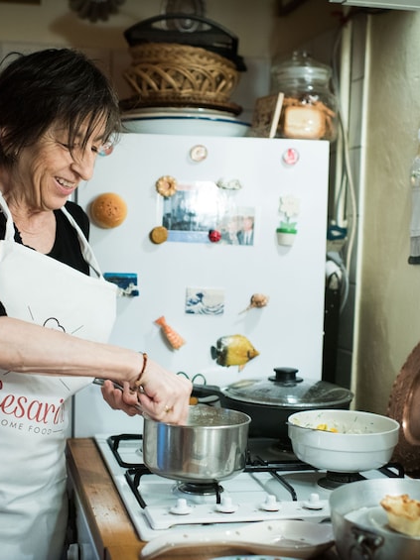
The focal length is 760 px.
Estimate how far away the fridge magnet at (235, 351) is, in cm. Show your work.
Edges: (210, 352), (259, 352)
Real span ≈ 12.0 cm
Span in the image = 259 - 210 = 49 px
Distance from the camera = focal length * real span / span in the image = 760 * 12.0 / 49 = 186.1 cm
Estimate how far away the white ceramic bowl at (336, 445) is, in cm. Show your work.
Edges: (288, 437), (399, 437)
Real span ≈ 19.8 cm
Span in the image = 399 - 288 = 111 px
Distance from the camera = focal length * real span / span in the image = 760 * 19.8 / 111 = 135.6 cm
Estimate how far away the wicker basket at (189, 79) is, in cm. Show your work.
Edges: (124, 72), (239, 77)
Real span ≈ 29.7 cm
Span in the image = sqrt((239 - 124)^2 + (77 - 72)^2) = 115 px
Distance from the camera = focal length * real span / span in the image = 760 * 29.7 / 115 = 196.3 cm
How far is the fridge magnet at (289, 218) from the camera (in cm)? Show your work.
Edges: (290, 195), (285, 247)
Real span ≈ 12.9 cm
Span in the image = sqrt((290 - 285)^2 + (247 - 195)^2) = 52 px
Distance from the camera = focal length * real span / span in the image = 760 * 12.9 / 52 = 188.5 cm
